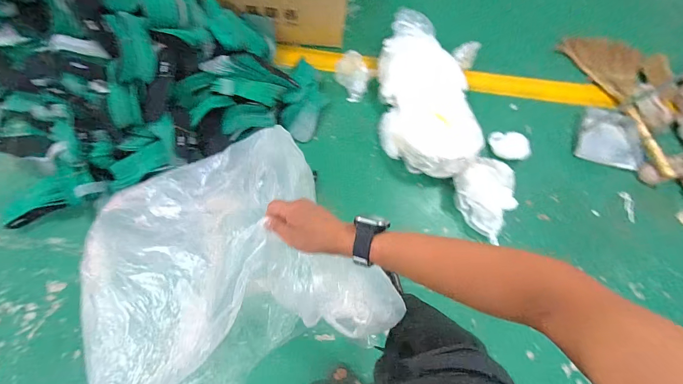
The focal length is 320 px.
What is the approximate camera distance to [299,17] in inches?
63.31

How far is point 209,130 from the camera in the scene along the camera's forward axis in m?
1.363

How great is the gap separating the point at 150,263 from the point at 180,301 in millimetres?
111

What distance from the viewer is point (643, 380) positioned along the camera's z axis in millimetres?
191

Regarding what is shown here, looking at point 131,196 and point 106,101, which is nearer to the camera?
point 131,196

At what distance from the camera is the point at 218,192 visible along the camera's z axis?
0.732 metres

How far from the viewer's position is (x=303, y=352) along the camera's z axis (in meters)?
1.210

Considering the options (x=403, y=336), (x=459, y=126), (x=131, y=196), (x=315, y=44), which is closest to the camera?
(x=403, y=336)

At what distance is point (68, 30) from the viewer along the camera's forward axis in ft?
4.248

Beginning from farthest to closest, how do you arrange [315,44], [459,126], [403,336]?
[315,44] > [459,126] > [403,336]

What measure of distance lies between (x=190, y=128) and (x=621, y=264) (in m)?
1.955

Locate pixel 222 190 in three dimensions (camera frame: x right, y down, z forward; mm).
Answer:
(-272, -4, 727)

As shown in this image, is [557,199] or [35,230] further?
[557,199]

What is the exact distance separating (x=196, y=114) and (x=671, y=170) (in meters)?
2.237

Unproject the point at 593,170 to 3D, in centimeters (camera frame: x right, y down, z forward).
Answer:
(122.0, -10.4, 152.9)

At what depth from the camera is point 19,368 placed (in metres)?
1.189

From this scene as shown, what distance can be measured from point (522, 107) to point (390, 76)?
0.706 meters

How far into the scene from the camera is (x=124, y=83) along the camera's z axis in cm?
123.3

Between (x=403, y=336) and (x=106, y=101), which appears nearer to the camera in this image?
(x=403, y=336)

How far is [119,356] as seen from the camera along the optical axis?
0.514m

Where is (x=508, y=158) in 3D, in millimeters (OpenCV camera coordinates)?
(846, -172, 1605)

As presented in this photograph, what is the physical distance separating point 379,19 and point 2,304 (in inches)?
88.49

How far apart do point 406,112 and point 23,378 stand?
1.891m
